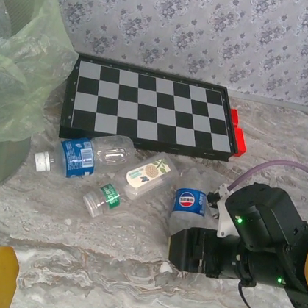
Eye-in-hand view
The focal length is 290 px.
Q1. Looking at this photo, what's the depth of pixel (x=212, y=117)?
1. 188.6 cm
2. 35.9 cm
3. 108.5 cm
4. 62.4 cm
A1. 4

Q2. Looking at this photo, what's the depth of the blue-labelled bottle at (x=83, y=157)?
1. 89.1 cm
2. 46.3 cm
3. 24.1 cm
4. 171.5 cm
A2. 2

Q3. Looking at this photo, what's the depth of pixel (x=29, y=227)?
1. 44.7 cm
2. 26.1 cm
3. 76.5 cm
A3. 1

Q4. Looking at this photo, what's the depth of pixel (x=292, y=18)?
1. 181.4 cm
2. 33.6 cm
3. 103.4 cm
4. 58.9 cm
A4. 4

